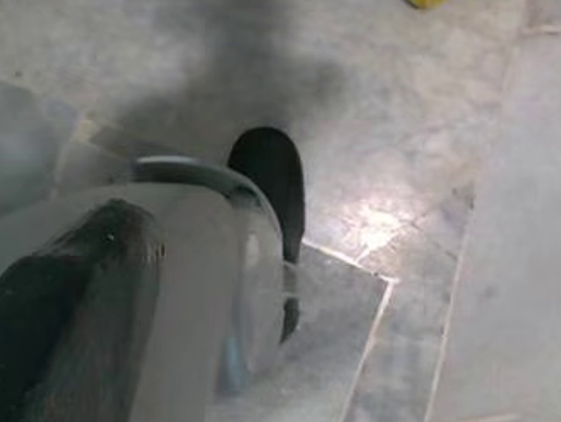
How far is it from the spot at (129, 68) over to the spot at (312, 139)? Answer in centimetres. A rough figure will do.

18 cm

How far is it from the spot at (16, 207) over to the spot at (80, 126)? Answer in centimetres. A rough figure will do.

9 cm

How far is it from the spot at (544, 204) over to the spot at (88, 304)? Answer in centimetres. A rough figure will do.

60 cm

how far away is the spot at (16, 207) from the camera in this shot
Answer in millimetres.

640 mm

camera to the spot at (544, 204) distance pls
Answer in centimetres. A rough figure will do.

62 cm

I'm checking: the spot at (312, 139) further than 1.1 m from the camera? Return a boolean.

false

